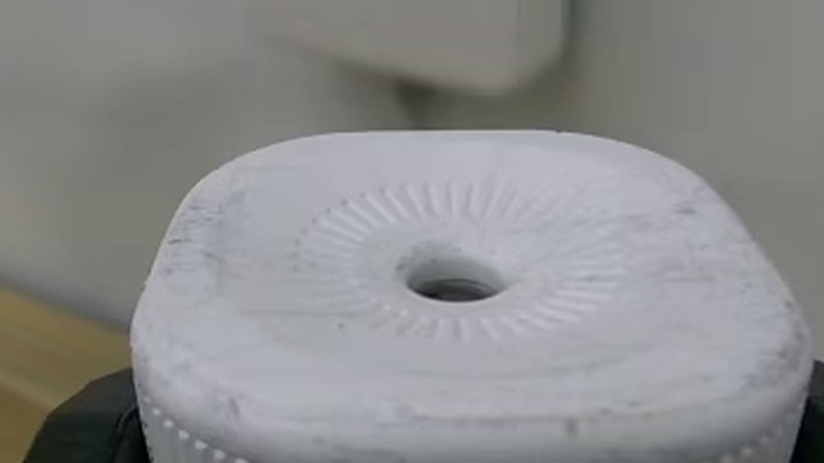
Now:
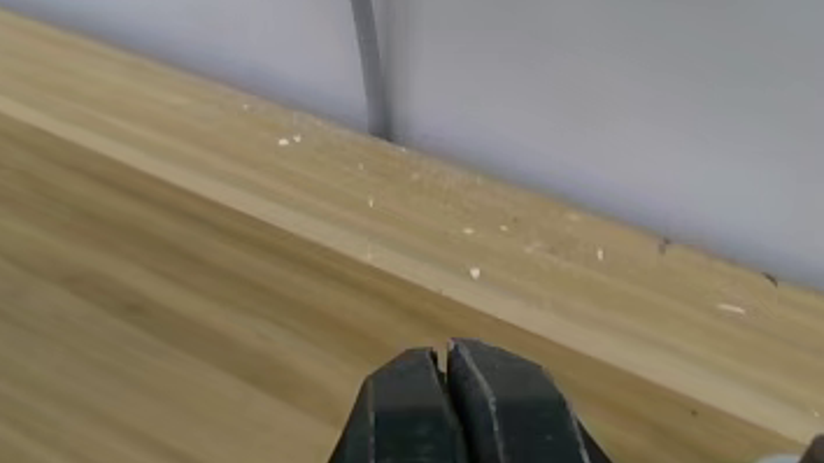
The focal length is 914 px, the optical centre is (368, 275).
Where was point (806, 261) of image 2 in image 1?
out of view
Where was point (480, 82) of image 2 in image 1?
hidden
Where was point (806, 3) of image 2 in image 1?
out of view
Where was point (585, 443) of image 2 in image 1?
on the gripper
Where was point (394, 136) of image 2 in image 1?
hidden
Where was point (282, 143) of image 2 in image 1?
out of view
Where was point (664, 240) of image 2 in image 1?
out of view
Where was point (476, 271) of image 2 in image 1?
out of view
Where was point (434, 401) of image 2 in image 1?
on the gripper
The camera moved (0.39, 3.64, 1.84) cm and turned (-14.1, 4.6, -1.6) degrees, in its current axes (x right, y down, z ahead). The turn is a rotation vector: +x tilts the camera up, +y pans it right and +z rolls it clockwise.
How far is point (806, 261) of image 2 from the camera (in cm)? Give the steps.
In image 1: out of view, so can't triangulate
Depth by eye ~ 27.8 cm
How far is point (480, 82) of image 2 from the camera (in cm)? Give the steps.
In image 1: hidden, so can't triangulate
Depth by eye ~ 30.1 cm
